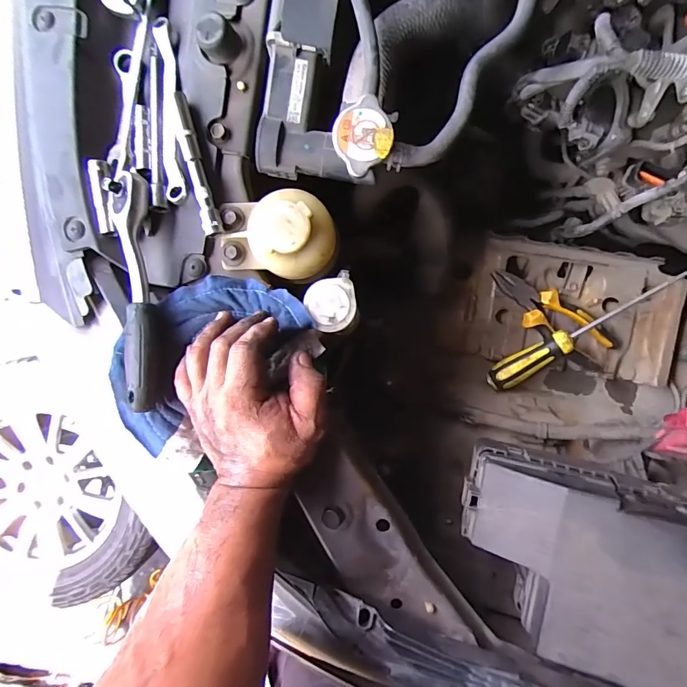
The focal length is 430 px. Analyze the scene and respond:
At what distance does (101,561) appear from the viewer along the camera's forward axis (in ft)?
4.121

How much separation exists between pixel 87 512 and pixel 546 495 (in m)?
1.467

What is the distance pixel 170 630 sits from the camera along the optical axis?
0.254 meters

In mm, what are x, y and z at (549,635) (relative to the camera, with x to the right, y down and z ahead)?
(161, 229, 334)

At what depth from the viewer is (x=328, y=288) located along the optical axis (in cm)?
34.9

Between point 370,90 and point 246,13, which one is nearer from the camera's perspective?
point 370,90

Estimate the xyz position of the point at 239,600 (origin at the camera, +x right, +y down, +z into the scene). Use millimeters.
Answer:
(-66, 163, 270)

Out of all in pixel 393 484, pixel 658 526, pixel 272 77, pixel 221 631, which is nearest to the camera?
pixel 221 631

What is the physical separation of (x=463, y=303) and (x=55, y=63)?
478mm

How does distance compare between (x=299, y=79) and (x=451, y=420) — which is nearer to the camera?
(x=299, y=79)

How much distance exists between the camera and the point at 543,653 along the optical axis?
13.19 inches

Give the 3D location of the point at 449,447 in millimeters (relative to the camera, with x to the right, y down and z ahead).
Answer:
(134, 132, 539)

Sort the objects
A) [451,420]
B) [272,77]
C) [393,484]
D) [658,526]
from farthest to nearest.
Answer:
[451,420] → [393,484] → [272,77] → [658,526]

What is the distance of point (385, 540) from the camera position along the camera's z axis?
361 millimetres

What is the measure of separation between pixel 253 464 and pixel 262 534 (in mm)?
48

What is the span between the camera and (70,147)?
36.1 cm

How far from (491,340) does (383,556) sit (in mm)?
308

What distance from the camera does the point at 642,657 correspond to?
31.5 centimetres

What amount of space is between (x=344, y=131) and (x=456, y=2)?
16.1 cm

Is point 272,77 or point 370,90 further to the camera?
point 272,77

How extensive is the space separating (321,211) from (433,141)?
0.338ft

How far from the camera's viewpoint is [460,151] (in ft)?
1.658

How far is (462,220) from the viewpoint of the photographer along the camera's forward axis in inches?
21.04
